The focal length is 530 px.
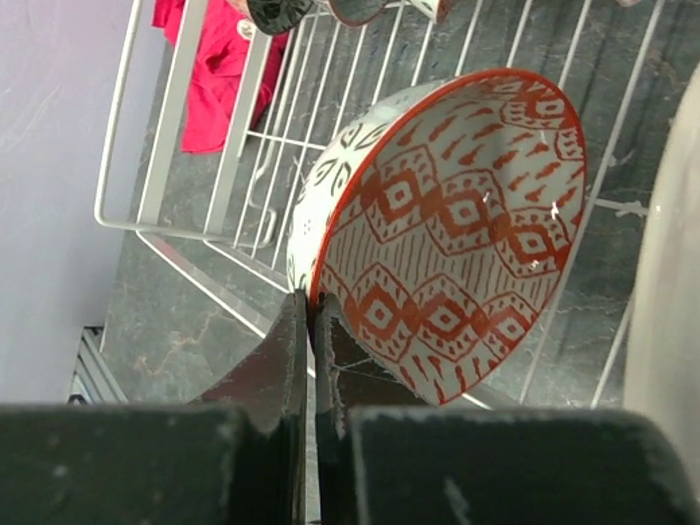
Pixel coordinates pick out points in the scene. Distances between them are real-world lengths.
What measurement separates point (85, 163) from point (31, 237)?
0.125 m

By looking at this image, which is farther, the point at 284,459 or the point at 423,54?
the point at 423,54

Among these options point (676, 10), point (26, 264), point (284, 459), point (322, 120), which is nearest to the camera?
point (284, 459)

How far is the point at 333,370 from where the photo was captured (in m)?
0.091

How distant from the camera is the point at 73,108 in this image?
674 mm

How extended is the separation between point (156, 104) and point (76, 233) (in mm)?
236

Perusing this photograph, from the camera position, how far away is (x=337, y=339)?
0.106 metres

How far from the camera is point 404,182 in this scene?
184 millimetres

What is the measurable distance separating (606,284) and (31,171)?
0.699 meters

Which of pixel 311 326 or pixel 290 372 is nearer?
pixel 290 372

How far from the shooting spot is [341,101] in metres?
0.375

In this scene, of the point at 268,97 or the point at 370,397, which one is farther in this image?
the point at 268,97

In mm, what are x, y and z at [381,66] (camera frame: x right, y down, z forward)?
(21, -130, 346)

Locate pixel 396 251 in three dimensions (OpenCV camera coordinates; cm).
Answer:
(1.7, -0.4, 19.2)

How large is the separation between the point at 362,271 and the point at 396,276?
16mm

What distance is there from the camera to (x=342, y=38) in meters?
0.379

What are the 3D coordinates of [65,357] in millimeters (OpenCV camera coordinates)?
(-436, 145, 779)

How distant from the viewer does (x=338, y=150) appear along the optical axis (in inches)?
5.79

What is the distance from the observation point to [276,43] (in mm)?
421

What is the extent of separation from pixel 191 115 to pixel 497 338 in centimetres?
44.1

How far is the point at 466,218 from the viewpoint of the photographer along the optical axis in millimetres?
201

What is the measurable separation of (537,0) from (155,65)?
0.583 metres

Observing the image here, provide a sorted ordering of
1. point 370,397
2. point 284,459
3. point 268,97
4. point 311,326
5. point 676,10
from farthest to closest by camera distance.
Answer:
point 268,97
point 676,10
point 311,326
point 370,397
point 284,459
